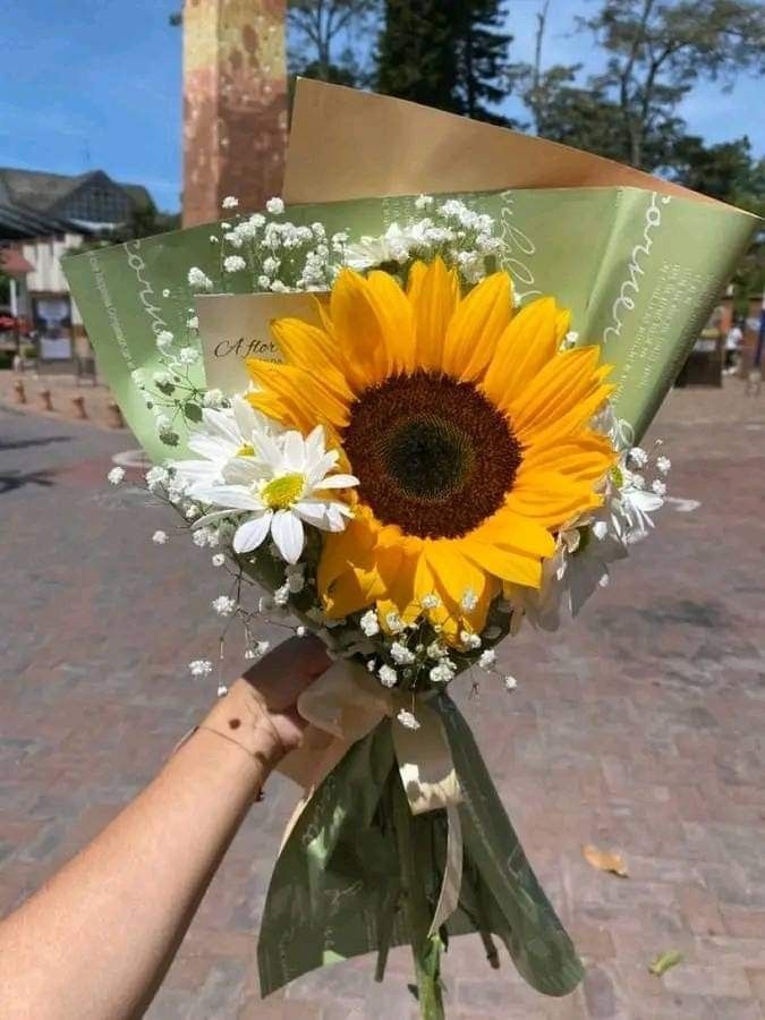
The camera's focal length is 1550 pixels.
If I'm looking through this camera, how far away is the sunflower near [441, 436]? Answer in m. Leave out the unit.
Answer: 0.669
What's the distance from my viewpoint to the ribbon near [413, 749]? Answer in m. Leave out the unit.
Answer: 0.711
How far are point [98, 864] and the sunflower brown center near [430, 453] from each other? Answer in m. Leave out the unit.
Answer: 0.222
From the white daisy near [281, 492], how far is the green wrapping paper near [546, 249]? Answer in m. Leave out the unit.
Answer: 0.168
